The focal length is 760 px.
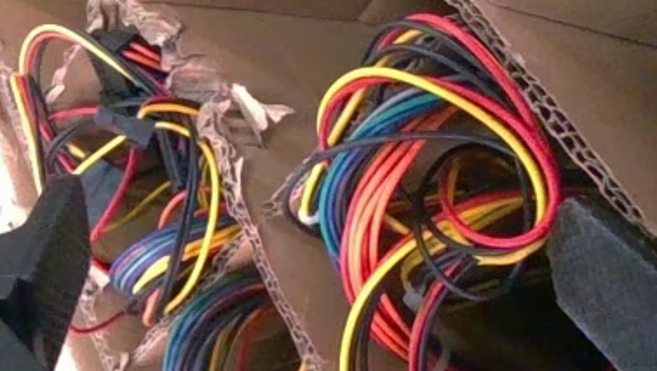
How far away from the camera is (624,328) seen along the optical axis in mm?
136

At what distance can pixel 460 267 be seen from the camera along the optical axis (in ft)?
0.58

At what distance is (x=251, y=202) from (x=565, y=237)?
83 mm

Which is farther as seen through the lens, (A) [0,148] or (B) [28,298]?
(A) [0,148]

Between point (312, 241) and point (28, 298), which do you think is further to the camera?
point (312, 241)

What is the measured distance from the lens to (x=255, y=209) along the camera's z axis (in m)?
0.20

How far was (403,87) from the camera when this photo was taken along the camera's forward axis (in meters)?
0.17

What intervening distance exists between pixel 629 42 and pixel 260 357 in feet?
0.43

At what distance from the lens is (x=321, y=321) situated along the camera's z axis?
188 millimetres

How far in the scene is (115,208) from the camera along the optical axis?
8.99 inches

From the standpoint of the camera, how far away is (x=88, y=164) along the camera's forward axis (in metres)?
0.23

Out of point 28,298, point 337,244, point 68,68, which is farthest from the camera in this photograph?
point 68,68

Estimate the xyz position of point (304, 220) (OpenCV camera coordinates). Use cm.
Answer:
(-0.7, 0.9, 19.5)

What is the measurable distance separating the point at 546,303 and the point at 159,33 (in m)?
0.14

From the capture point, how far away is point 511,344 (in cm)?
21.3

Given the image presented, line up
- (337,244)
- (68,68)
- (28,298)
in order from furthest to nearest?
(68,68) → (337,244) → (28,298)

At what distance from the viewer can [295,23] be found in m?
0.27

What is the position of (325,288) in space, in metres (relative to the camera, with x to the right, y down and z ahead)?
(-0.001, 0.026, 0.194)

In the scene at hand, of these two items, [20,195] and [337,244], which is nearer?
[337,244]

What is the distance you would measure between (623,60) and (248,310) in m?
0.12

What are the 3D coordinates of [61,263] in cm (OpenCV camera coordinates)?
(-5.0, 1.4, 13.7)

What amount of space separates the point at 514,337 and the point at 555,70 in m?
0.09

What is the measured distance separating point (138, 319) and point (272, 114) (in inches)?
3.41
